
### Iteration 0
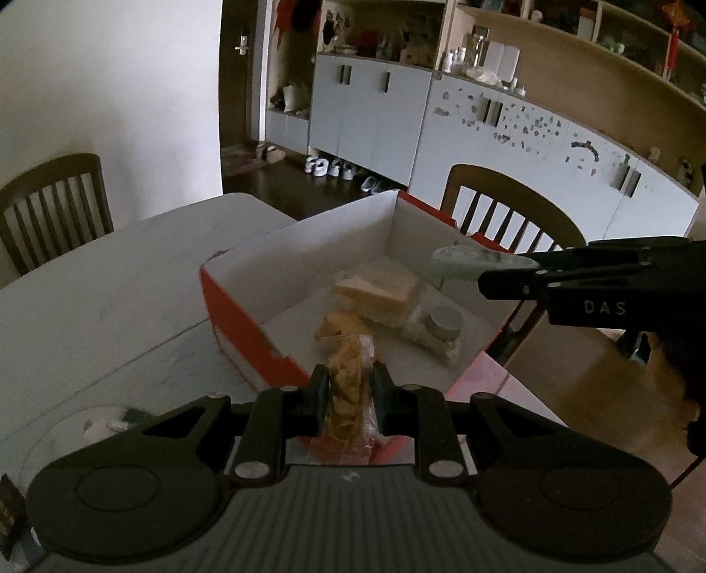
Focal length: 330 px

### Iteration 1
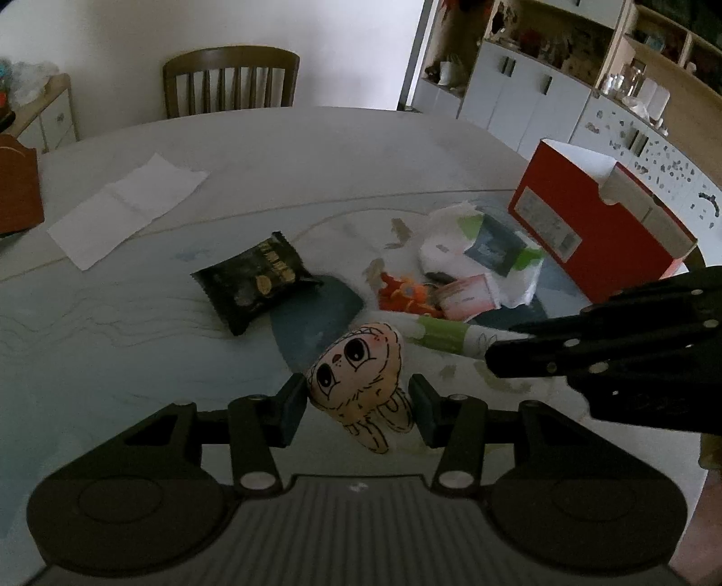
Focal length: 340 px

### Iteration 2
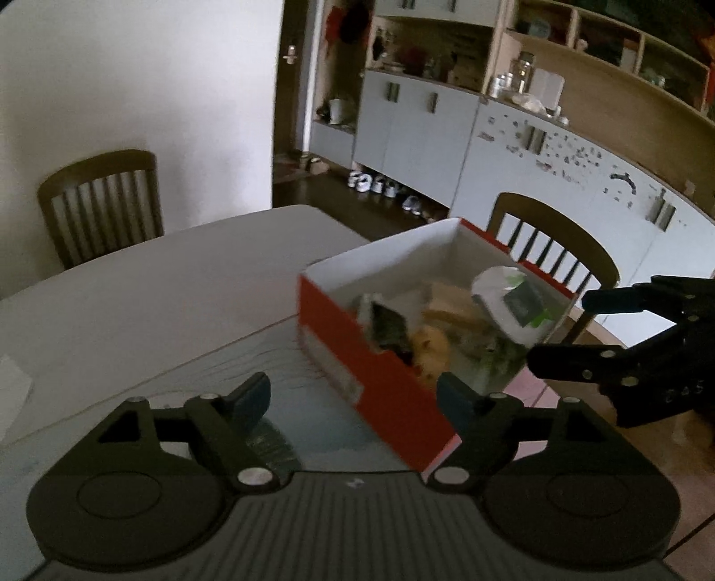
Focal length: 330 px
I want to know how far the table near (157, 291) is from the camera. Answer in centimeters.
43
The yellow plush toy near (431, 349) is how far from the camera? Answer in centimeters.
35
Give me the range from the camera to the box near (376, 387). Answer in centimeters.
29
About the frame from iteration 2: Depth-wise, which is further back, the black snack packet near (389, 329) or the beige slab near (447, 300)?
beige slab
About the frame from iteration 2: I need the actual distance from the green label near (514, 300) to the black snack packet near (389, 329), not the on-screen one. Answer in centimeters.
15
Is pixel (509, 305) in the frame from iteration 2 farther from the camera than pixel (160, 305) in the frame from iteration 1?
yes
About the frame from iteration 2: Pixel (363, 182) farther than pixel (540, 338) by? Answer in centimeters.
220
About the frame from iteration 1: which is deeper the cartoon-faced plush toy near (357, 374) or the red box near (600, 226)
red box
